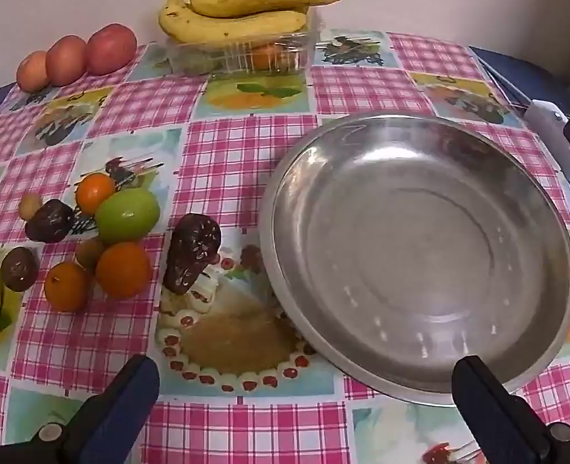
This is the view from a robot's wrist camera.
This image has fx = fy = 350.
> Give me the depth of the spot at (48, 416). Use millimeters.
170 millimeters
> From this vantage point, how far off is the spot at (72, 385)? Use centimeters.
18.5 centimeters
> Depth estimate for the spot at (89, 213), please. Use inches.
9.9 inches
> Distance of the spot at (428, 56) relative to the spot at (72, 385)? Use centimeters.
54.0 centimeters
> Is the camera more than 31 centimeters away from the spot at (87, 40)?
Yes
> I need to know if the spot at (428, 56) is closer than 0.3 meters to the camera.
No
